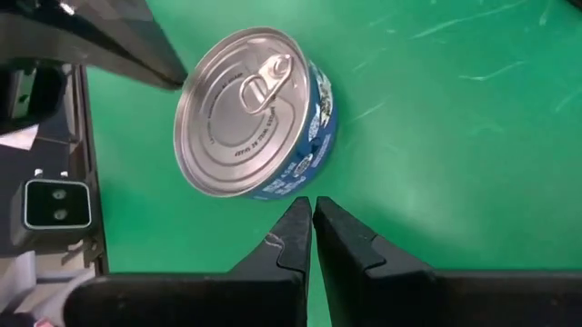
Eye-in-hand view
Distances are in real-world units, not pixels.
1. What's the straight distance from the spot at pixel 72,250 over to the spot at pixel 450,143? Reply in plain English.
Around 290 millimetres.
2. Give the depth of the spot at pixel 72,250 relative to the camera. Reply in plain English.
It's roughly 247 millimetres from the lens.
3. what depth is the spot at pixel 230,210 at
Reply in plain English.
Estimated at 173 millimetres.
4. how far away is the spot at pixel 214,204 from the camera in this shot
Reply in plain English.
It's 181 millimetres away.
